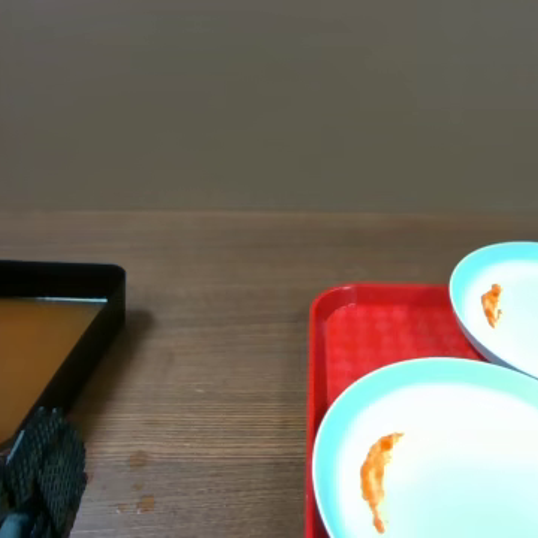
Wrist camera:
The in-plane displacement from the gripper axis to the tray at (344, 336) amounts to 18 mm right and 151 mm down.
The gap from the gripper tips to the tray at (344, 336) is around 302 mm.
